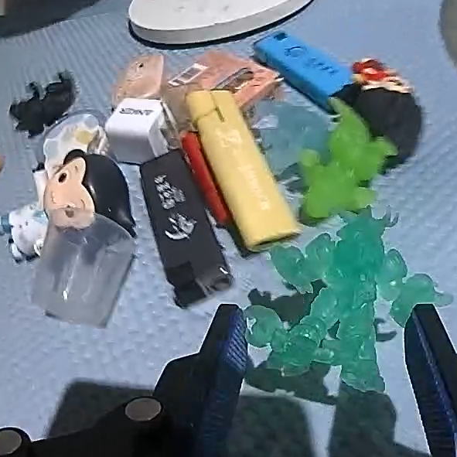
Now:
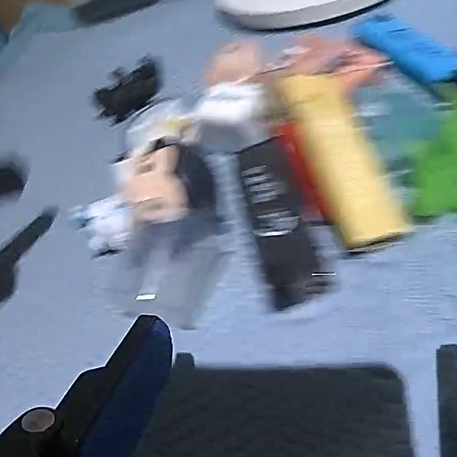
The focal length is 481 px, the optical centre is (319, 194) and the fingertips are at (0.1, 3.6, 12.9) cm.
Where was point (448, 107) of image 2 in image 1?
[335, 119]
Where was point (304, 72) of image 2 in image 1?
[208, 86]
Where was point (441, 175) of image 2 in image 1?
[330, 181]
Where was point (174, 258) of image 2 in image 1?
[88, 262]
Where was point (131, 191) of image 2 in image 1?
[47, 199]
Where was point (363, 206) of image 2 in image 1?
[256, 210]
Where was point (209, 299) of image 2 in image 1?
[119, 298]
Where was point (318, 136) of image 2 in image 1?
[219, 147]
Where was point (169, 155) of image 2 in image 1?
[82, 166]
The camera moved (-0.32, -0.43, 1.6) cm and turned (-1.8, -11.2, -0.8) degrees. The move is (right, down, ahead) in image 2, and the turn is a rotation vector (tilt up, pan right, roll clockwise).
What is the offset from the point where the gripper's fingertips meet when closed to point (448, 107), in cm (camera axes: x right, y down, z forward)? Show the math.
Match in image 1: (335, 119)
Lens distortion: too large to triangulate
Depth: about 17.6 cm
Right of the camera: about 4.9 cm
Down from the camera: about -3.3 cm
Offset = (right, down, depth) - fingertips = (4.9, -3.3, 17.6) - (0.1, 3.6, 12.9) = (4.8, -6.9, 4.7) cm
Between the fingers? no
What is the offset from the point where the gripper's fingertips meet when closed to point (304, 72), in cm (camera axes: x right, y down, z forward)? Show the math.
Match in image 1: (208, 86)
Lens distortion: small
Without the rotation = (208, 86) rotated by (1.8, 11.2, 0.8) degrees = (305, 72)
Disparity in x = 305 - 304 = 1 px, too small to triangulate
Depth: about 22.8 cm
Right of the camera = (x - centre x) * depth / focal length = (304 - 319) * 22.8 / 481 = -0.7 cm
Down from the camera = (y - centre y) * depth / focal length = (72 - 194) * 22.8 / 481 = -5.8 cm
Offset = (right, down, depth) - fingertips = (-0.7, -5.8, 22.8) - (0.1, 3.6, 12.9) = (-0.8, -9.4, 9.9) cm
Between the fingers? no
